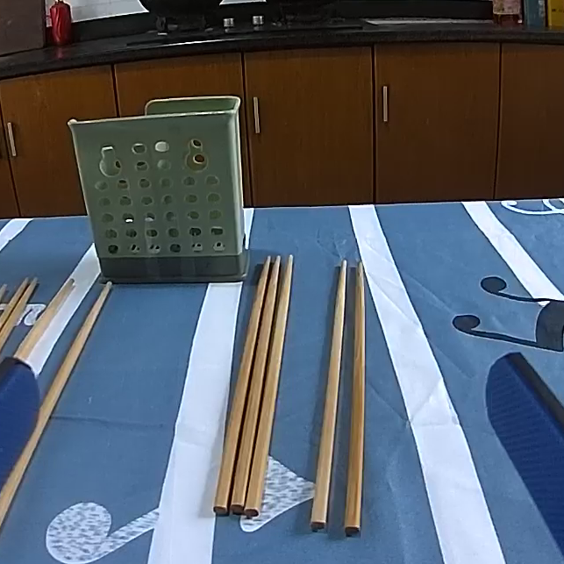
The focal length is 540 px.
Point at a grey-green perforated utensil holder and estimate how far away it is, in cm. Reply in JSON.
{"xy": [162, 177], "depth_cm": 41.2}
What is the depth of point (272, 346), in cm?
34.6
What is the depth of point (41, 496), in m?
0.23
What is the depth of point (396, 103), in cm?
154.6
